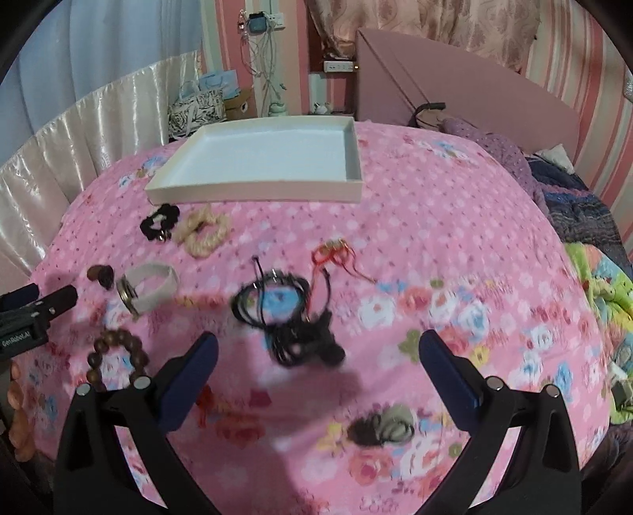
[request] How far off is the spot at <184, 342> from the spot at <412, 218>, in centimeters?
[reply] Looks like 29.0 cm.
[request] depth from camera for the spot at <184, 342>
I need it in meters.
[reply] 0.197 m from the camera.
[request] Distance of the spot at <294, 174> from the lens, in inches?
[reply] That's 13.8 in.
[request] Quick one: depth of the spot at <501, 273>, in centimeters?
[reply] 23.2 cm or so.
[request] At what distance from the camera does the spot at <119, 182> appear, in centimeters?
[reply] Estimated at 37.0 cm.
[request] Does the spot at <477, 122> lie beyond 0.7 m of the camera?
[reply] yes
